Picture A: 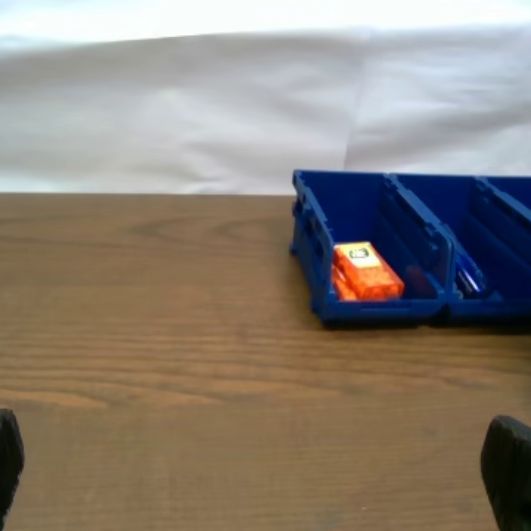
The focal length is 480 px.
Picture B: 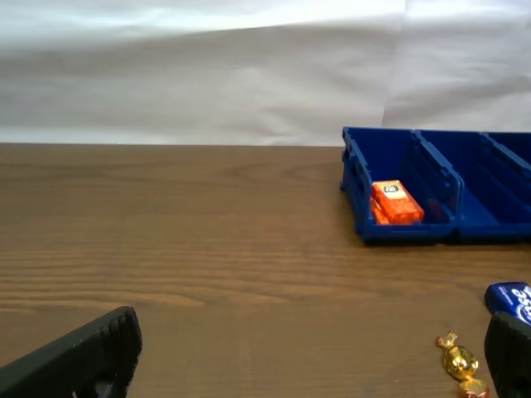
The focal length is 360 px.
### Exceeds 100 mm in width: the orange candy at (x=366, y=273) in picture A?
Nope

